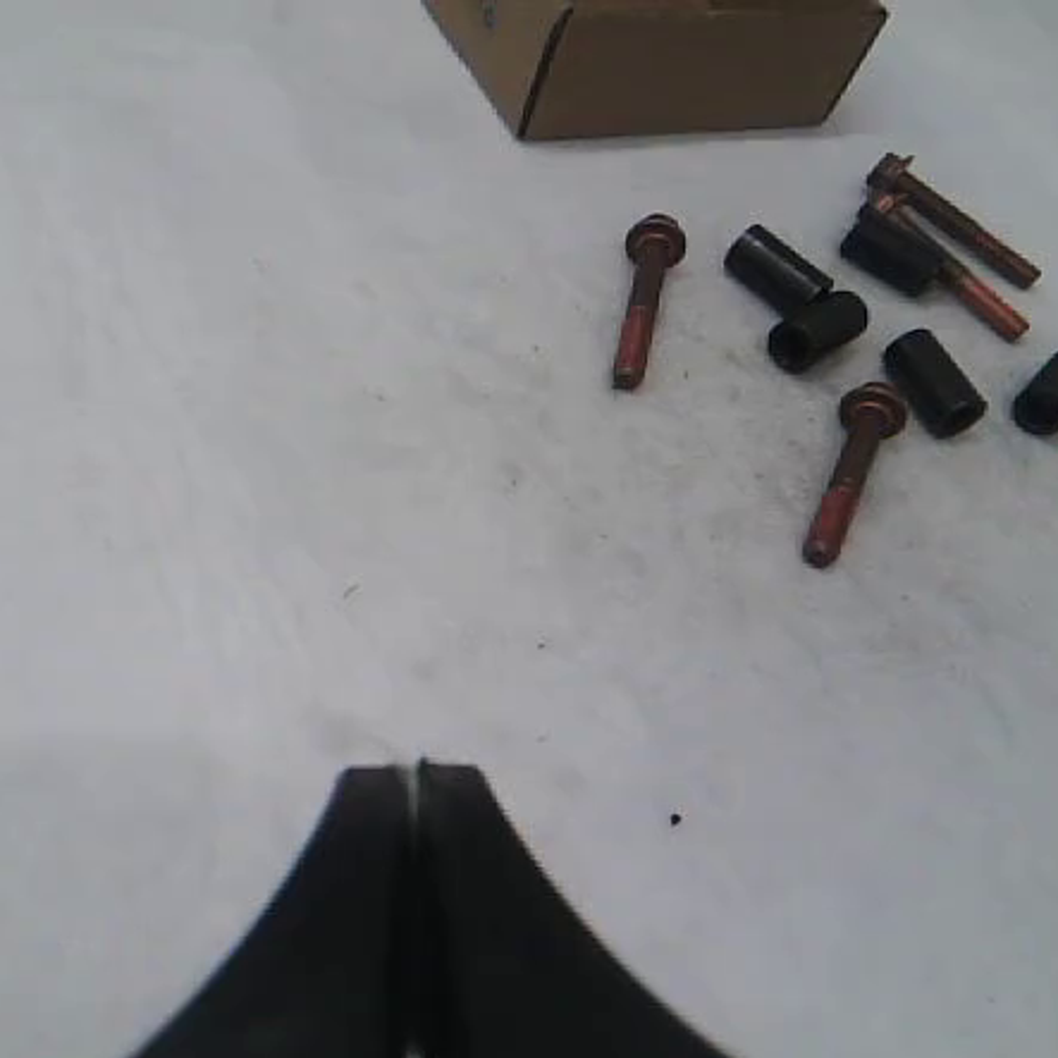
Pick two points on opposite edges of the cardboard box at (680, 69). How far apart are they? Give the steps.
True size ≈ 15.4 cm
Edge pixels: (471, 69), (856, 69)
Size in pixels = 856 - 471 = 385 px
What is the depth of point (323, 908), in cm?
8.7
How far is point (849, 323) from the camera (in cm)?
39.3
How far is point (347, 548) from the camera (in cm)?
30.8
